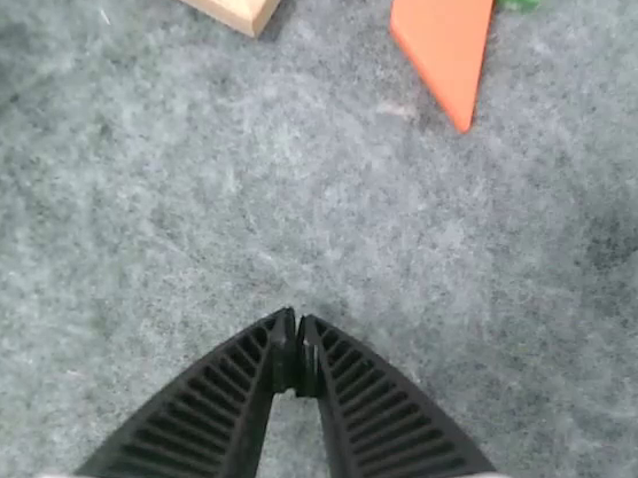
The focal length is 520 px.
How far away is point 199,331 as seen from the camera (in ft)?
0.503

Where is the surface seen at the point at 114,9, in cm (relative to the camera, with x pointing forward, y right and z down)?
(16.1, -6.2, -7.0)

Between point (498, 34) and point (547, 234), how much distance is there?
0.064m

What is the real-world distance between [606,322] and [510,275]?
0.106 ft

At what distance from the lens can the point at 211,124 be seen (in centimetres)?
15.8

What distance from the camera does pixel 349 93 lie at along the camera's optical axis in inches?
6.28

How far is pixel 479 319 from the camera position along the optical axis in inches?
6.07

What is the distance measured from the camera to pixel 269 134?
158 mm

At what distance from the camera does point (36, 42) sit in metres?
0.159

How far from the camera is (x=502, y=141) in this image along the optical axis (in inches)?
6.22

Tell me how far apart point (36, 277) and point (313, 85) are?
0.100 metres

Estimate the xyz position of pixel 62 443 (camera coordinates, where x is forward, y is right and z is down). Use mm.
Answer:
(149, -73, 58)

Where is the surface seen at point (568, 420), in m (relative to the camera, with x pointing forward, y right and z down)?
(0.152, 0.074, 0.054)

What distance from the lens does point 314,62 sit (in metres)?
0.160

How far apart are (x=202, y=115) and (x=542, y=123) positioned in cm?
10.4

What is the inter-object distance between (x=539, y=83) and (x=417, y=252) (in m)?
0.065

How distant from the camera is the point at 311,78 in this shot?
16.0cm

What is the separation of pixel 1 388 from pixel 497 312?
0.145m
